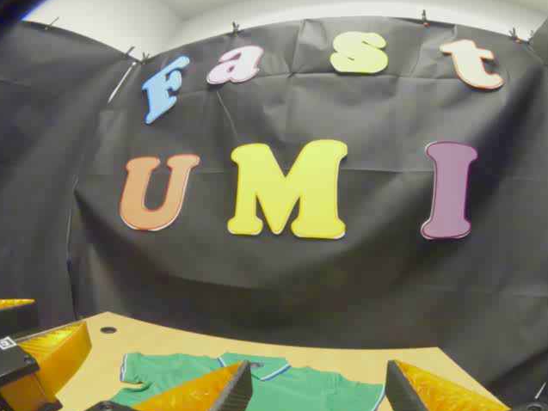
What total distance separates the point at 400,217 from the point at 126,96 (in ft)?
4.186

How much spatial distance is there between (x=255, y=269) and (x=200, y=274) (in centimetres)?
17.5

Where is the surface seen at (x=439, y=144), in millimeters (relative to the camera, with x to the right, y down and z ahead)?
(445, -213, 652)

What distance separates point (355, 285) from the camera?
0.693m

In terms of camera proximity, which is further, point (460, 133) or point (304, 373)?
point (460, 133)

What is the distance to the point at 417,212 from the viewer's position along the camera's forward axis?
64.9 centimetres

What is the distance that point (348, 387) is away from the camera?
1.432 ft

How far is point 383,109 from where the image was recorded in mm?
730

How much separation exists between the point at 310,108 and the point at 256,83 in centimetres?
23.7

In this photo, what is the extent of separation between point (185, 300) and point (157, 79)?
41.24 inches

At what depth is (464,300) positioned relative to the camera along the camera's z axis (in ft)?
1.910

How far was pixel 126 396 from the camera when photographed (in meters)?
0.348

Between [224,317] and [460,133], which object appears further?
[224,317]

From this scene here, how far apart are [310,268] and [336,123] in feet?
1.570

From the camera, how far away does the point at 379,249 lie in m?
0.674

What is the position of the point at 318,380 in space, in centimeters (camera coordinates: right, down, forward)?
(8.1, 42.2, 47.3)

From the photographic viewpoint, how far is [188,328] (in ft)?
2.574

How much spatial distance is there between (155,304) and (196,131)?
2.218 feet

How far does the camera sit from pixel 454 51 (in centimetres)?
68.3

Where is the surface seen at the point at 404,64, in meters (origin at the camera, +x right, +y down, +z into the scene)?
(0.400, -0.560, 0.738)

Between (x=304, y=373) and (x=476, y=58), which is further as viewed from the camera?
(x=476, y=58)
